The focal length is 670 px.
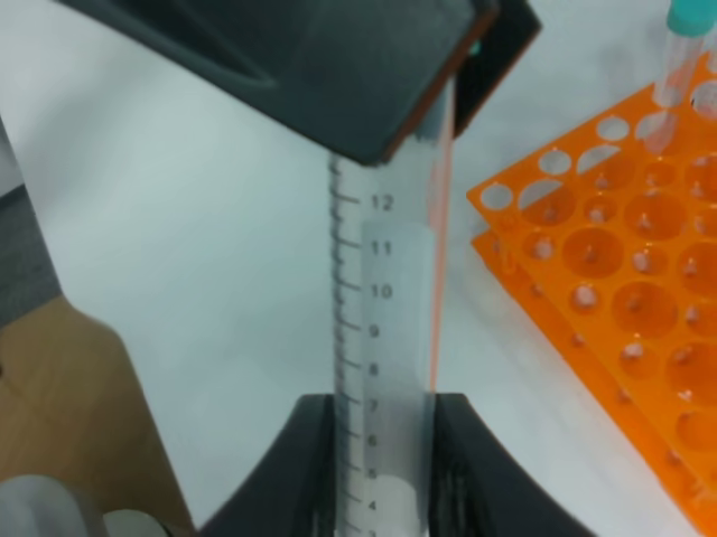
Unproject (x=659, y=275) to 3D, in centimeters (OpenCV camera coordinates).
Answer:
(14.4, 0.1, 32.4)

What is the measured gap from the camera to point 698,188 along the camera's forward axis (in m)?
0.353

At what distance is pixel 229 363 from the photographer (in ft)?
1.246

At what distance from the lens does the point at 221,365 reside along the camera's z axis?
1.246 ft

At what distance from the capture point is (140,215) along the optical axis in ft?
1.442

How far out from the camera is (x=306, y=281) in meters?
0.395

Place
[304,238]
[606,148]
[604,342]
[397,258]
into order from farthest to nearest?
1. [304,238]
2. [606,148]
3. [604,342]
4. [397,258]

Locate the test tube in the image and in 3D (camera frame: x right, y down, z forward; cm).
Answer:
(382, 291), at (0.4, 0.3, 10.3)

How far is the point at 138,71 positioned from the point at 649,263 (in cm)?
37.7

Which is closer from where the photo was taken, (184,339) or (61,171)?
(184,339)

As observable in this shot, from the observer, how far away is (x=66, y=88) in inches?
20.09

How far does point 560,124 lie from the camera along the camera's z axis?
0.415 metres

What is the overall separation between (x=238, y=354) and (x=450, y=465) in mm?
293

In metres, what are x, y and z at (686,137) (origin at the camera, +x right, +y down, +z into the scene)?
(0.167, -0.069, 0.345)

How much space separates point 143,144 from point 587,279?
0.310 m

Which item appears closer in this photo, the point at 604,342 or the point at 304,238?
the point at 604,342

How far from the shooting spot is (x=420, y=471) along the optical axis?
0.113 metres

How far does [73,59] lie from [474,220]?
34.0 centimetres
